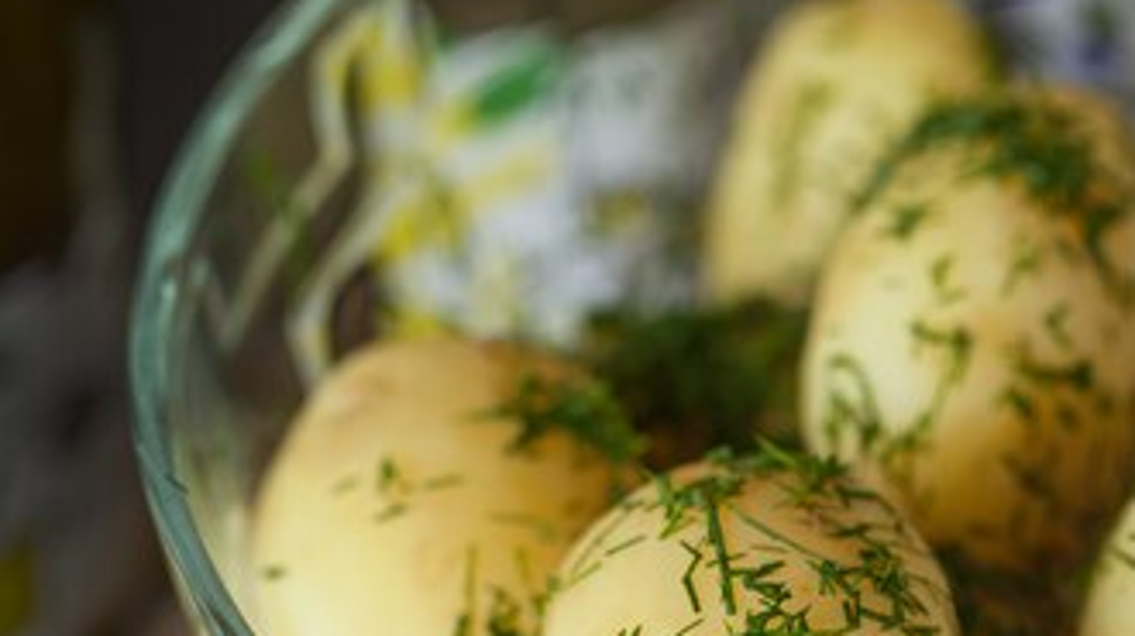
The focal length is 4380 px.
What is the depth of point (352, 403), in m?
0.509
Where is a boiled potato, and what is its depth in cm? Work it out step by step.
Location: (995, 328)
Edges: (964, 551), (1030, 87)
Size in pixels = sqrt((1030 - 964)^2 + (551 - 87)^2) = 469 px
Physical size ≈ 5.4 cm
Depth = focal length * physical size / size in pixels = 4380 * 5.4 / 469 = 50.4 cm
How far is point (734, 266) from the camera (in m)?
0.591
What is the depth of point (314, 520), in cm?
50.2
